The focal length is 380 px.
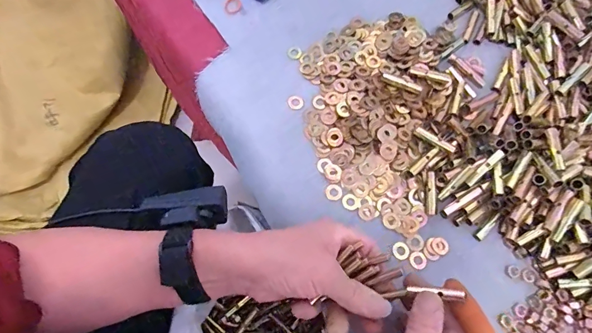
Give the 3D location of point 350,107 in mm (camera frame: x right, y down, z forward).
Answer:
(56, -60, 383)

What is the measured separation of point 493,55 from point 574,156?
0.460ft

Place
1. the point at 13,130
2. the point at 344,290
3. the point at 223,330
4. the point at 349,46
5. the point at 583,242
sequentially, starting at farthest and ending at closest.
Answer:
the point at 13,130 > the point at 223,330 > the point at 349,46 > the point at 583,242 > the point at 344,290

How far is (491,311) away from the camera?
0.351 meters

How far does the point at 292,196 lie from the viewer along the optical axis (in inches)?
15.07

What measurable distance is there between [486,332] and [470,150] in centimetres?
18.2

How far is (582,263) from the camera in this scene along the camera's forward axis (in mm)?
337

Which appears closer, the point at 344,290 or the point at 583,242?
the point at 344,290

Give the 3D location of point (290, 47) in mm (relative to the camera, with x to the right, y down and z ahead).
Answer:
(-6, -132, 415)

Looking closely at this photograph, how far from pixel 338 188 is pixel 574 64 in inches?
10.90

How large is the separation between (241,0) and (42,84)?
0.496 metres

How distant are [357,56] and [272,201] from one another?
0.603 feet

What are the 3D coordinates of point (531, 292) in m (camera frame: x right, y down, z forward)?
(0.221, 0.118, 0.352)

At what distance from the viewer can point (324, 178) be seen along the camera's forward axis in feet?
1.248

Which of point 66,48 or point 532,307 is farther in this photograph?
point 66,48

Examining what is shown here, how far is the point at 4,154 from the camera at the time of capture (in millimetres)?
695

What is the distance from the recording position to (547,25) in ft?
1.336

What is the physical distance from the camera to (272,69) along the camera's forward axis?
1.339 feet

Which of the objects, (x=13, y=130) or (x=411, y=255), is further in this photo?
(x=13, y=130)

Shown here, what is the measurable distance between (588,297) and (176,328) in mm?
381

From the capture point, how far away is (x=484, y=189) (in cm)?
36.1

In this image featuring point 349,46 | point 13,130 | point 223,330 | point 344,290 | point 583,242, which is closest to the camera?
point 344,290

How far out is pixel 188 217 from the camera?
0.312 metres
